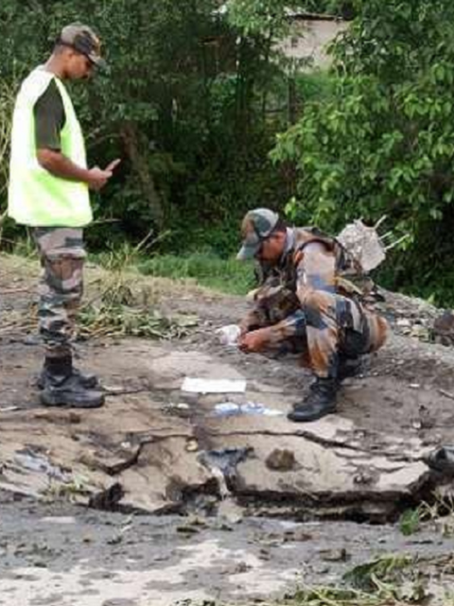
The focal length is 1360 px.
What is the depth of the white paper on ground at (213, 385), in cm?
694.5
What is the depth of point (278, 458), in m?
6.133
